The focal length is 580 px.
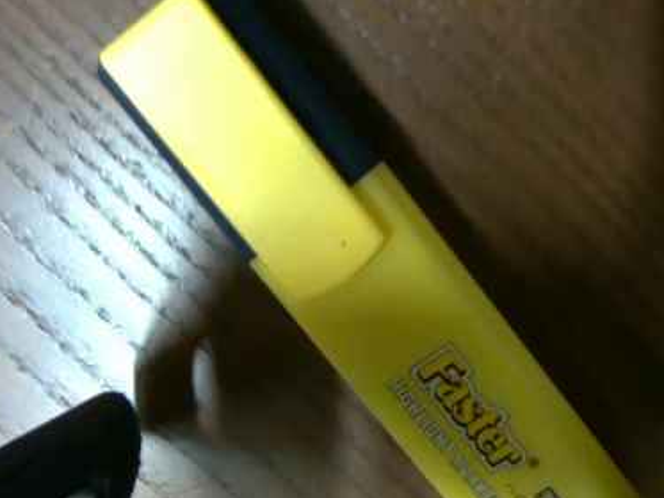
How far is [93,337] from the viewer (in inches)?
4.10

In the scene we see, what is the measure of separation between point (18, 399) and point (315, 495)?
55 millimetres

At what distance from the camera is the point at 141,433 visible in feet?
0.355

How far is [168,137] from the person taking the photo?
0.079 meters

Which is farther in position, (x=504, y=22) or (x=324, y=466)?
(x=324, y=466)

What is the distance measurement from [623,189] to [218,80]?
63 mm

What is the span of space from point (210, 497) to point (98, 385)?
2.9cm

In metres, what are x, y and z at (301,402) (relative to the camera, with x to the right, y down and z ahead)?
(-0.005, 0.027, 0.103)

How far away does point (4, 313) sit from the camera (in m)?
0.105

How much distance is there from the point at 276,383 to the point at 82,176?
0.046 metres

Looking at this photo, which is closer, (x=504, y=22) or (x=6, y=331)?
(x=504, y=22)

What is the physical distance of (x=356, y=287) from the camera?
0.268 feet

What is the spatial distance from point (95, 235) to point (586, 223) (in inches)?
3.15

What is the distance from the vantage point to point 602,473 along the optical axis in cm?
8.6

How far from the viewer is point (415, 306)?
81 millimetres

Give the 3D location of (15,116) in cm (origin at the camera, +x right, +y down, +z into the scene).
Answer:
(-4.9, -2.1, 9.6)

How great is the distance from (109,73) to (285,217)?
2.9 centimetres

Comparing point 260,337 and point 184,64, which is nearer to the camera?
point 184,64

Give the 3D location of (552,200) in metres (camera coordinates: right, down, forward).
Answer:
(0.036, -0.008, 0.089)

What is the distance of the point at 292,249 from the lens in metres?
0.081

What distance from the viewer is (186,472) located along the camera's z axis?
0.109 meters
